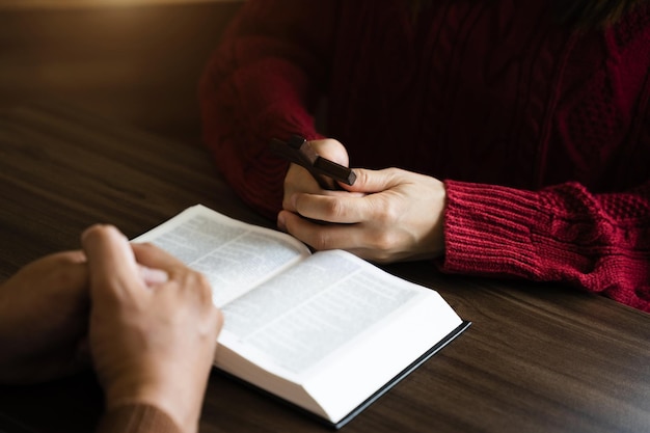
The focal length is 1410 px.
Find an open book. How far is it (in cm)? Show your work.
Position in the image: (306, 314)
Edge pixels: (141, 236), (415, 367)
Size in pixels = sqrt((415 - 141)**2 + (367 - 236)**2) = 304 px
Actual size ~ 23.0 cm
Distance from the camera = focal length * actual size / size in pixels = 1410 * 23.0 / 304 = 106.7 cm
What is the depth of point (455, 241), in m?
1.18
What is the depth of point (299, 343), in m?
1.03
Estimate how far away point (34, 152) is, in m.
1.35
